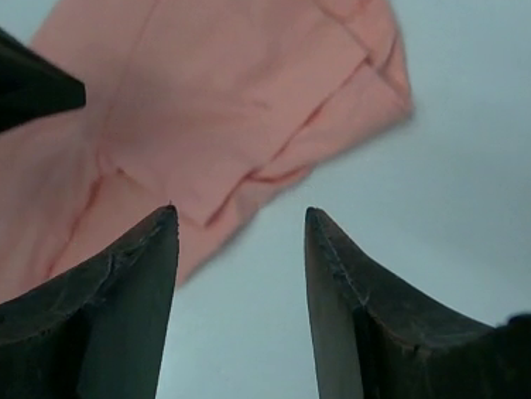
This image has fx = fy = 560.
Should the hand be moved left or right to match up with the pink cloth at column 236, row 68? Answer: Left
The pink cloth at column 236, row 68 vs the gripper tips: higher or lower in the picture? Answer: Higher
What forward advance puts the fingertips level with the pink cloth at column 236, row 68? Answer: Approx. 22.9 cm
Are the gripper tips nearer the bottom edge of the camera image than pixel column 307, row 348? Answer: No
